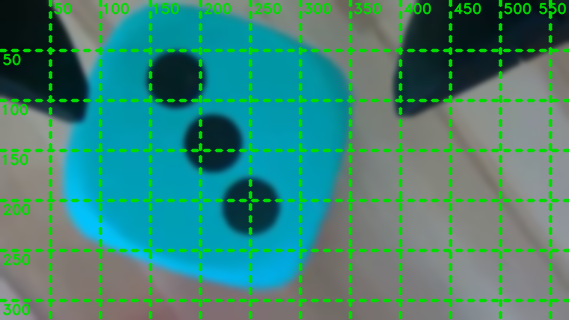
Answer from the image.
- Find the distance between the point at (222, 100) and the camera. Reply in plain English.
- Relative to the camera, the point at (222, 100) sits at a depth of 12.7 centimetres.
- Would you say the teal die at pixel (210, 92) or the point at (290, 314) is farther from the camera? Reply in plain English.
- Looking at the teal die at pixel (210, 92) and the point at (290, 314), the one further back is the point at (290, 314).
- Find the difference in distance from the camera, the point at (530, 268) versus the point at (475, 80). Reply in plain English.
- The depth of the point at (530, 268) exceeds that of the point at (475, 80) by 14.0 centimetres.
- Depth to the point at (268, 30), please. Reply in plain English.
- The z-distance from the camera to the point at (268, 30) is 13.2 centimetres.
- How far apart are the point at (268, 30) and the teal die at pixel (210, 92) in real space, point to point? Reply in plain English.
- As the crow flies, the point at (268, 30) to the teal die at pixel (210, 92) is 2.6 centimetres.
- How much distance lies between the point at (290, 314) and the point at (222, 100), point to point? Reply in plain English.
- The distance from the point at (290, 314) to the point at (222, 100) is 12.3 centimetres.
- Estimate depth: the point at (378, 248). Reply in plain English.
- The point at (378, 248) lies at roughly 21.3 centimetres from the camera.
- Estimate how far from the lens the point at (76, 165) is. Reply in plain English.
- The point at (76, 165) appears at a camera distance of 12.4 centimetres.
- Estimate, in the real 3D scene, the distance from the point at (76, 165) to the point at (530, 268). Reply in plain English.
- A string stretched from the point at (76, 165) to the point at (530, 268) would measure 22.1 centimetres.
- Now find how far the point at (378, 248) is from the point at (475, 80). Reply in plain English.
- Straight-line distance, the point at (475, 80) to the point at (378, 248): 14.3 centimetres.
